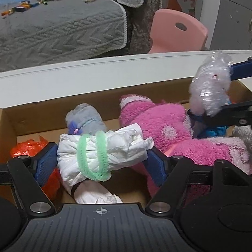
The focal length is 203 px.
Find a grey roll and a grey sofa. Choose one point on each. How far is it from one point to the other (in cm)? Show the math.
Grey roll: at (85, 120), depth ≈ 19.7 cm
Grey sofa: at (20, 38), depth ≈ 85.8 cm
Gap across the image ≈ 47.5 cm
Depth gap = 85.8 - 19.7 = 66.1 cm
Total distance = sqrt(gap across the image^2 + depth gap^2) = sqrt(47.5^2 + 66.1^2) = 81.4 cm
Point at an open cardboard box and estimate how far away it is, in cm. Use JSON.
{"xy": [4, 128], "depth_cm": 18.6}
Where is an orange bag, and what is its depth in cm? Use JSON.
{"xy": [28, 147], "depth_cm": 15.7}
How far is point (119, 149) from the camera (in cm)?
12.5
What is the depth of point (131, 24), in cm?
100.1
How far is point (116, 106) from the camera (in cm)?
23.6
